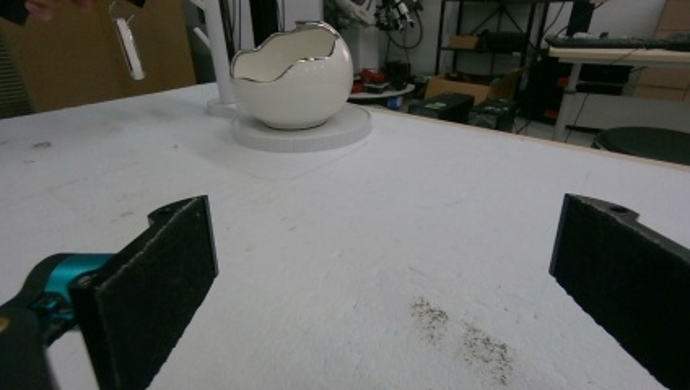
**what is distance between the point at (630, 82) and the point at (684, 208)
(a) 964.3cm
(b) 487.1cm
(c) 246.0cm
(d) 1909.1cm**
(c) 246.0cm

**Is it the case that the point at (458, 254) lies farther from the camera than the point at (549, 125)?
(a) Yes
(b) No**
(b) No

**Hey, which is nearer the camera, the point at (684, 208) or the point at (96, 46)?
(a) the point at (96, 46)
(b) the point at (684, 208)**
(b) the point at (684, 208)

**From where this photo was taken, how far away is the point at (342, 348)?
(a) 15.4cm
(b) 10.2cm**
(a) 15.4cm

